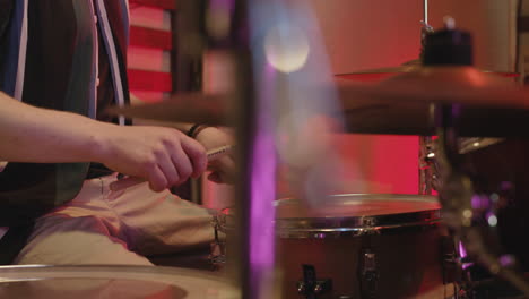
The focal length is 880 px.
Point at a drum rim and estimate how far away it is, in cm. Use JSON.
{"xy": [350, 221], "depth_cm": 141.7}
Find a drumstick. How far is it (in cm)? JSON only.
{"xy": [139, 180], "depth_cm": 131.2}
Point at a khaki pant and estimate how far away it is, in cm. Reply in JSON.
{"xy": [116, 228], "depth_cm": 154.4}
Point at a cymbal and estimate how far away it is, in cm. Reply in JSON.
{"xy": [399, 70], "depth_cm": 181.0}
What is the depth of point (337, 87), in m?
0.881
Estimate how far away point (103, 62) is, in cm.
171.7
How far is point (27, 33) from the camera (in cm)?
149.8
